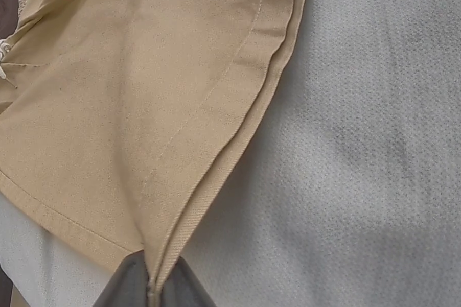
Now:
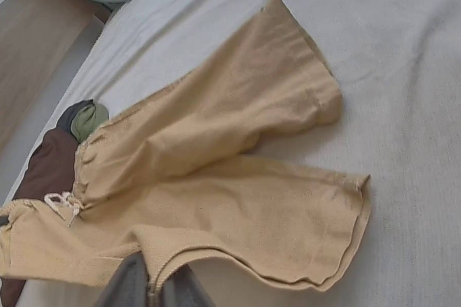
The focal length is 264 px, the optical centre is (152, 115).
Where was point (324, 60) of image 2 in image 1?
out of view
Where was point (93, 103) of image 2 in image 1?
out of view
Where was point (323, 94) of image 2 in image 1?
out of view
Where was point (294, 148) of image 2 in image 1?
out of view
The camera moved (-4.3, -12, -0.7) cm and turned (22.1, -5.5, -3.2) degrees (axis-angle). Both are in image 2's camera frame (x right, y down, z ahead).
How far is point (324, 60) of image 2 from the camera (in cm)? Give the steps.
In image 1: out of view, so can't triangulate
Estimated depth ~ 25.0 cm
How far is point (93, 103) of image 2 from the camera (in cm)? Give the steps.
In image 1: out of view, so can't triangulate
Estimated depth ~ 67.5 cm
